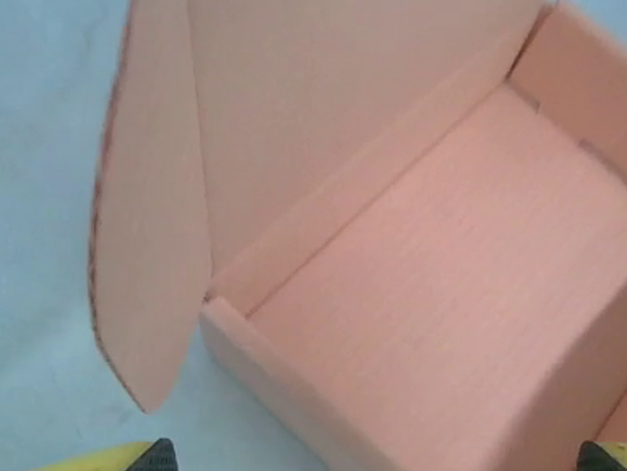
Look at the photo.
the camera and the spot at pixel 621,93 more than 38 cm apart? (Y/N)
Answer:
N.
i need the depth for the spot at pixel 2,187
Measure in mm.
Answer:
I'd say 195 mm.
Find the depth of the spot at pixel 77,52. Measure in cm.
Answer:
Looks like 21.8 cm.
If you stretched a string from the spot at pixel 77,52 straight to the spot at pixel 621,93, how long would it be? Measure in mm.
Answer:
Looks like 181 mm.
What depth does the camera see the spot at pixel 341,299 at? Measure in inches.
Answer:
Depth: 7.5 in.
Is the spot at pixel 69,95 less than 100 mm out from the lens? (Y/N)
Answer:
N.
